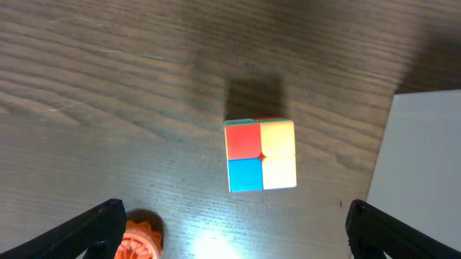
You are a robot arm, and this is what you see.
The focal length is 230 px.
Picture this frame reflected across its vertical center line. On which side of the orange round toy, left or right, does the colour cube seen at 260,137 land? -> Left
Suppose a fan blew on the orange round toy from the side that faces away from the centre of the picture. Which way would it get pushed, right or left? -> Right
